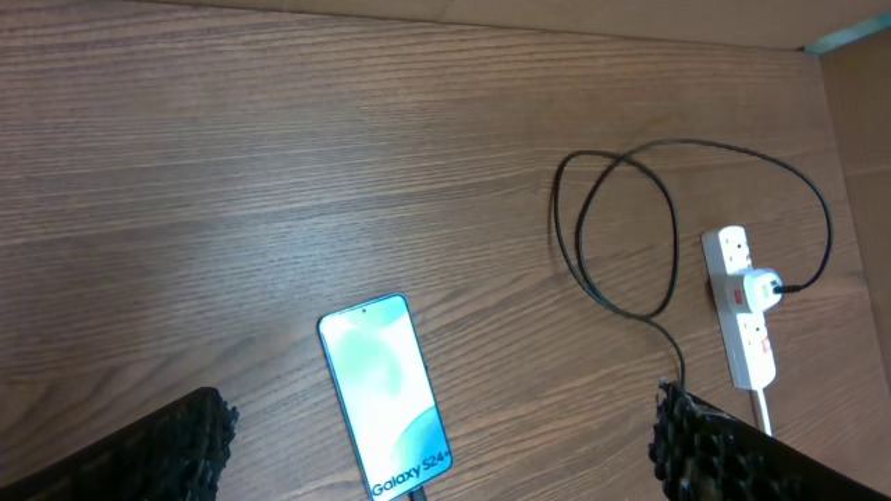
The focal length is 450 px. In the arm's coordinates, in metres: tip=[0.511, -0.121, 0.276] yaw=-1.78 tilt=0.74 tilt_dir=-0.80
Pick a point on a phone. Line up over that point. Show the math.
Phone: at (369, 338)
Where the gripper would land: (273, 339)
Error right in the image ≈ 0.071 m
Error up in the image ≈ 0.001 m
Image right, in the arm's axes = (cos(yaw), sin(yaw)) = (cos(-1.78), sin(-1.78)) = (-0.208, -0.978)
Image up, in the arm's axes = (-sin(yaw), cos(yaw)) = (0.978, -0.208)
Move = error right · image right + error up · image up = 0.071 · (-0.208, -0.978) + 0.001 · (0.978, -0.208) = (-0.014, -0.070) m
Goal = tip + move = (0.511, -0.121) + (-0.014, -0.070) = (0.497, -0.191) m
Length of the move = √((-0.014)² + (-0.070)²) = 0.071 m
Lined up before the move (within 0.02 m)? 0.071 ≥ 0.02, so no
